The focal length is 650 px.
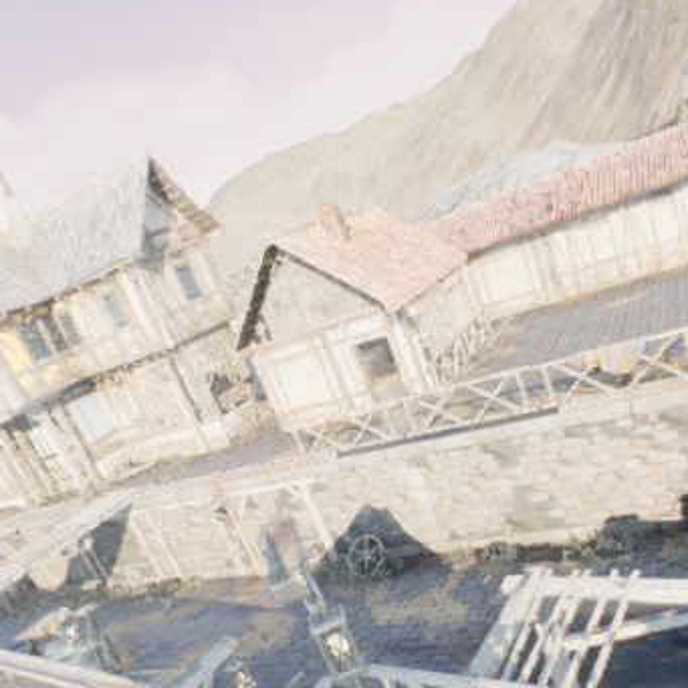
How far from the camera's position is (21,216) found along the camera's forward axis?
26.0 m

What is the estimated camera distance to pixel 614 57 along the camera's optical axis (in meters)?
71.5

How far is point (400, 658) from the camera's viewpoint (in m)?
12.9

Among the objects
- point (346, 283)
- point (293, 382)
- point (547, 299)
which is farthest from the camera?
point (547, 299)

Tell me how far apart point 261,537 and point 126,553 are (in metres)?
6.12

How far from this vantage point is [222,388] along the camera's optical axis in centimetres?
2442

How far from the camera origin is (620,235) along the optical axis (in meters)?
24.7

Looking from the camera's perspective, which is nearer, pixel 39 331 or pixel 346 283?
pixel 346 283

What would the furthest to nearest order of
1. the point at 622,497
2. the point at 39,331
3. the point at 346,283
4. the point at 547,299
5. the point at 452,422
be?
the point at 547,299 → the point at 39,331 → the point at 346,283 → the point at 452,422 → the point at 622,497

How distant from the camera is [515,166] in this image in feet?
137

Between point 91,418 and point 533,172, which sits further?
point 533,172

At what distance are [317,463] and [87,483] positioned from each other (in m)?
12.3

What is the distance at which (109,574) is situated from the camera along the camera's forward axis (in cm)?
2296

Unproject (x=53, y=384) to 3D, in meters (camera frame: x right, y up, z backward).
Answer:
(-10.27, -1.60, -23.50)

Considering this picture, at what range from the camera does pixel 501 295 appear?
89.1ft

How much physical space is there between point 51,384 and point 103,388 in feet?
7.49

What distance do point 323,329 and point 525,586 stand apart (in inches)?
499

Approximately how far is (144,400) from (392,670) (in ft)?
67.1

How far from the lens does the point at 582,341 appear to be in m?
19.3

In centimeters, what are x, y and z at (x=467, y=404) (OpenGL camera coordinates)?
(339, -173, -1753)

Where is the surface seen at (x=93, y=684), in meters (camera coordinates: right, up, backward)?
(-4.21, -5.72, -10.16)

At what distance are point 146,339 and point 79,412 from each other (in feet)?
14.9

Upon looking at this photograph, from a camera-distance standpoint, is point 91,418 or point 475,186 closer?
point 91,418
